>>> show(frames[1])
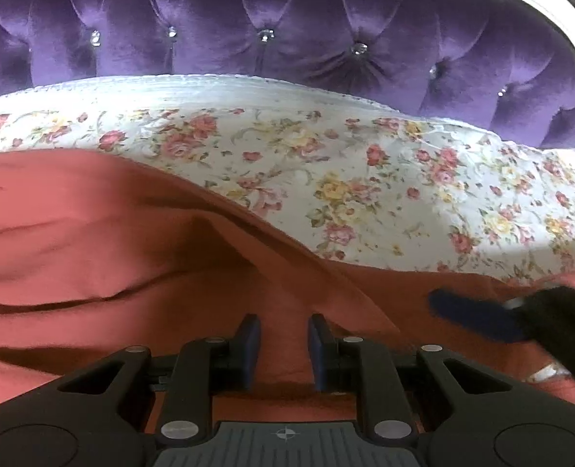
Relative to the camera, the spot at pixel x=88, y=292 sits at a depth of 0.170 metres.
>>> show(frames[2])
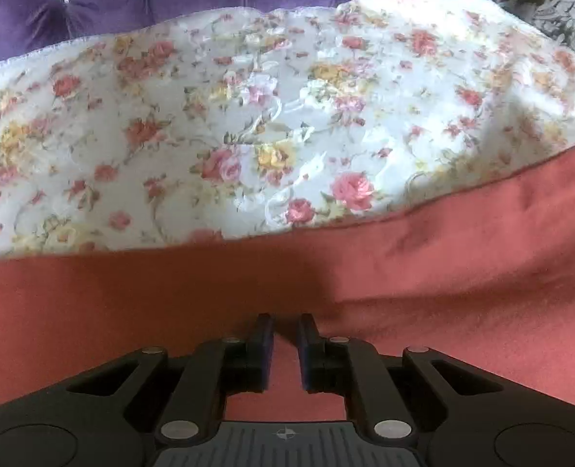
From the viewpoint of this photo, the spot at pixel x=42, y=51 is 0.266 metres away.
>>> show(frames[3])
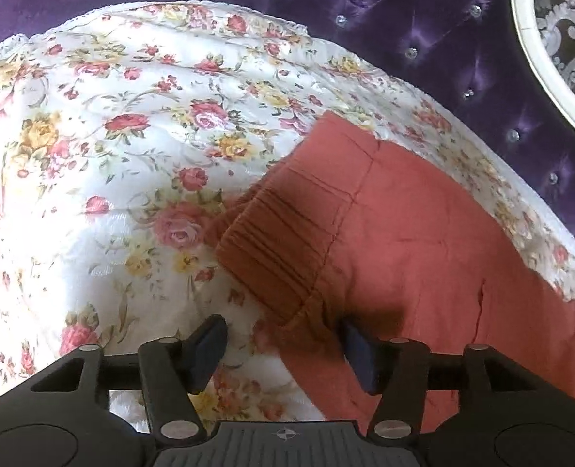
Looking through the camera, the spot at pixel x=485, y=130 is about 0.469 metres away.
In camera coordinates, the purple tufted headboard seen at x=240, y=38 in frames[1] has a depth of 0.328 metres.
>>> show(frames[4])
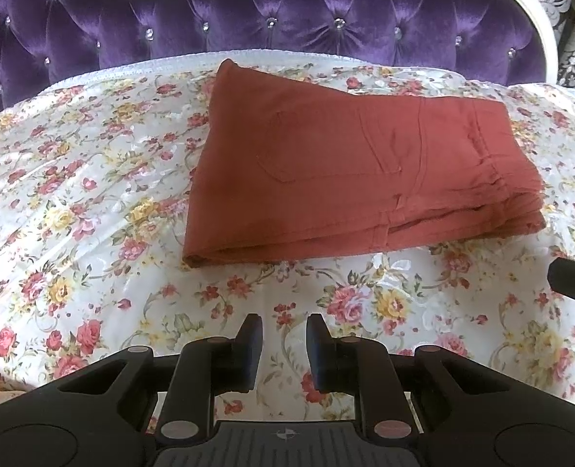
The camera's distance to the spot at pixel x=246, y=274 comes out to 0.237 metres.
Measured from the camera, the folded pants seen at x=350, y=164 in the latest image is 0.307 metres away.
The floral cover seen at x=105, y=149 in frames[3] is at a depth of 0.176 metres.
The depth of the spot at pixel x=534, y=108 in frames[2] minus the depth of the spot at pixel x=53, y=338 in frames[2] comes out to 0.117 metres.
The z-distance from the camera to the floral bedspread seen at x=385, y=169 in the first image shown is 0.314 metres.
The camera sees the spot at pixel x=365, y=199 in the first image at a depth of 0.291 metres.
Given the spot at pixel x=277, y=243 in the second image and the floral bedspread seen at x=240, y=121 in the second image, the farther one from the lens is the floral bedspread seen at x=240, y=121 in the second image.
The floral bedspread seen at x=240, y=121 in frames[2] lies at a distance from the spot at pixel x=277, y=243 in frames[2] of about 0.091 metres.
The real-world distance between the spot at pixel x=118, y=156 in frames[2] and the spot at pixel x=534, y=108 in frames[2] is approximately 0.334 metres.
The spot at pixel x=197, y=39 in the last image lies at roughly 0.466 metres from the camera.
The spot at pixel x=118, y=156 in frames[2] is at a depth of 0.202 metres.
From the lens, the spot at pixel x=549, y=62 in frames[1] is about 0.314 metres away.
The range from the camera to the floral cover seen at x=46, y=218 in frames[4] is 0.269 metres.
